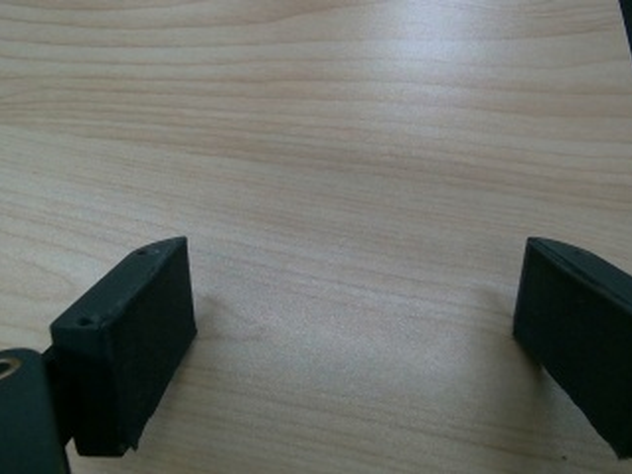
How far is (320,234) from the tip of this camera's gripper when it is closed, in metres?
0.011

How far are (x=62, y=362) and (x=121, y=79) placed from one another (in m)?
0.114

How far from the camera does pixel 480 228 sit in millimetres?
115

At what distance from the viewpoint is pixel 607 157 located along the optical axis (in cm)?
12.7

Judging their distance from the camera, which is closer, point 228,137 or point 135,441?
point 135,441

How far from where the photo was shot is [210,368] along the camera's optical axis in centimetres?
9.9

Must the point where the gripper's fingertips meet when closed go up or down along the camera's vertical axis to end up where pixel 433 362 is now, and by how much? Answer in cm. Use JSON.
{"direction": "down", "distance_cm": 2.3}

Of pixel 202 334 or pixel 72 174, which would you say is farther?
pixel 72 174

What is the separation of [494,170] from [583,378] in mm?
69

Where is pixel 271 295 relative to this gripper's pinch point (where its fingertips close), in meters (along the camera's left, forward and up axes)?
(0.021, -0.005, -0.008)

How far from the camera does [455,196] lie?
4.74 inches

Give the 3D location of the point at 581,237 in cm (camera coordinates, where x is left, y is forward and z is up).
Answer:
(-7.1, 11.4, 0.0)

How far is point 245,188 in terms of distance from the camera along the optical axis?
0.402 feet

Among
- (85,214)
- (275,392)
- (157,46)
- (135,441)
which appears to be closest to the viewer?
(135,441)

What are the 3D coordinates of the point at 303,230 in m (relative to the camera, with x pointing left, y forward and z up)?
(0.003, 0.116, 0.002)

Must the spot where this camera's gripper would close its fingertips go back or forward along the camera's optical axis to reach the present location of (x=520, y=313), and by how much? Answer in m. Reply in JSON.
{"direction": "back", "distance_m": 0.018}

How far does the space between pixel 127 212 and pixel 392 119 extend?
8.3 cm

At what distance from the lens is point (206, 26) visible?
157mm

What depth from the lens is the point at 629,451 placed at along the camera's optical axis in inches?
2.49

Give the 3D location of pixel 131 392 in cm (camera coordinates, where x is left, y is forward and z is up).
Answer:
(2.8, 6.5, -2.4)

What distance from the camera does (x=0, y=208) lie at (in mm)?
120

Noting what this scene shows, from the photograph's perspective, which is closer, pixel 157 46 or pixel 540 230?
pixel 540 230

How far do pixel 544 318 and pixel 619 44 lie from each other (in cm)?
12.8

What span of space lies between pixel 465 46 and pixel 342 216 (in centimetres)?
8.4

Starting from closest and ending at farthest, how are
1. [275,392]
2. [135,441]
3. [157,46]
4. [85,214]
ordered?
[135,441]
[275,392]
[85,214]
[157,46]

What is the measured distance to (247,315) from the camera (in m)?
0.105

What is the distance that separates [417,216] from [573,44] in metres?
0.096
